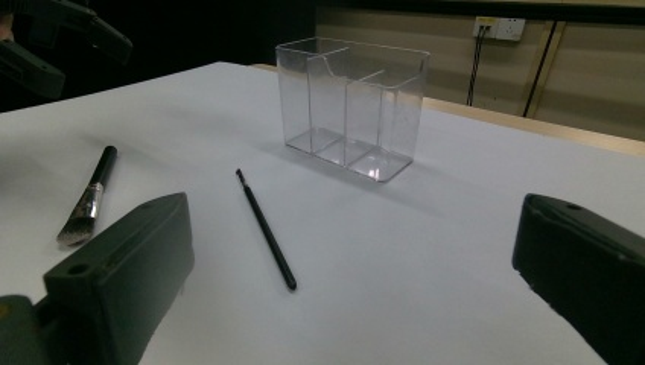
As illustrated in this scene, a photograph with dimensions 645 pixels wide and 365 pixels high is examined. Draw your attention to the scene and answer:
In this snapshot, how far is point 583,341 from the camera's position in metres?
0.17

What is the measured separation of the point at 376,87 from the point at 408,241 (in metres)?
0.12

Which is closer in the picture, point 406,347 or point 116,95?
point 406,347

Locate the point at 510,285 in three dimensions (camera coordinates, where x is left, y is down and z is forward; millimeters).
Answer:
(-112, 61, 195)

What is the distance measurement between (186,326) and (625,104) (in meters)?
1.52

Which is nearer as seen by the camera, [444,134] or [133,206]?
[133,206]

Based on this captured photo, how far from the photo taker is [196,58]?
966mm

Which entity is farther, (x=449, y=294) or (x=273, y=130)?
(x=273, y=130)

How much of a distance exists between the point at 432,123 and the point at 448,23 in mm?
1180

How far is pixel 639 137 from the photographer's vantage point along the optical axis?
1152 millimetres

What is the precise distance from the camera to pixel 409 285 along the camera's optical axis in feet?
0.65

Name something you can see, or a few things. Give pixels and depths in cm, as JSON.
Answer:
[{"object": "silver ferrule", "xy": [87, 201], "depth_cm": 25.8}, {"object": "thin black liner brush", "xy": [263, 228], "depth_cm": 23.8}]

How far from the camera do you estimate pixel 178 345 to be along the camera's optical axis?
0.552 ft

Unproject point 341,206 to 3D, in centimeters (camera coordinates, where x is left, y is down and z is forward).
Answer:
(-1.6, 1.9, 26.4)

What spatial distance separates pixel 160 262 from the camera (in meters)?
0.07

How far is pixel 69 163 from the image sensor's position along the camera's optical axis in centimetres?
33.1

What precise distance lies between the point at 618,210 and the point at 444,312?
7.05 inches

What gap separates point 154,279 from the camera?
7.0 centimetres
